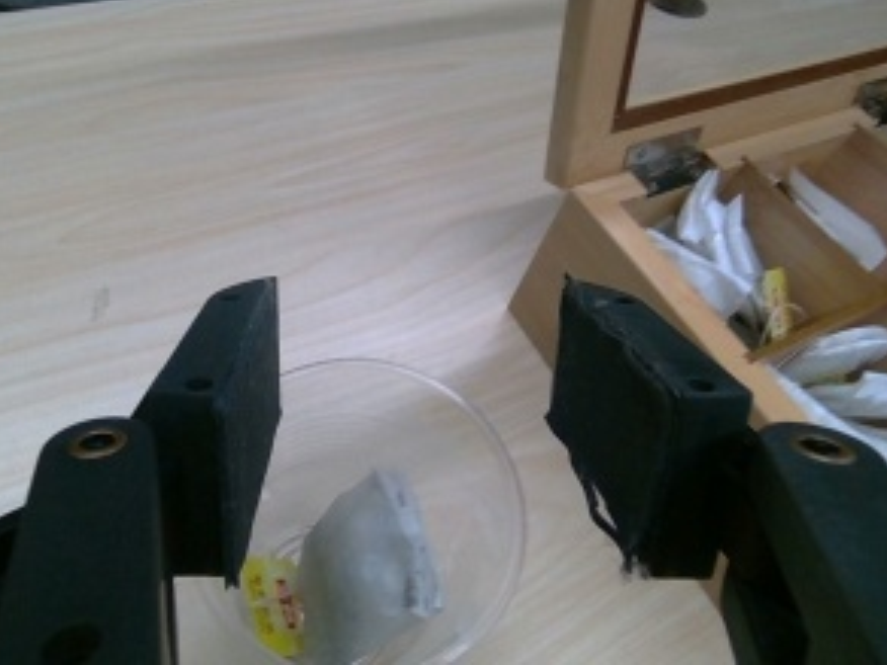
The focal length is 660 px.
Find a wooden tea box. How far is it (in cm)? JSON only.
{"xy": [763, 86], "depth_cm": 26.4}
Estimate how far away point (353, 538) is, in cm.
17.7
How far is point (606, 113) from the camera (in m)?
0.228
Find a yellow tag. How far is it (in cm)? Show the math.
Location: (268, 575)
Endpoints: (252, 607), (300, 603)
Span in the image = sqrt((300 - 252)^2 + (607 - 603)^2) = 48 px
Physical span: about 1.4 cm
Distance = focal length * physical span / span in the image = 660 * 1.4 / 48 = 19.2 cm
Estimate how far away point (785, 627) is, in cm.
6.4
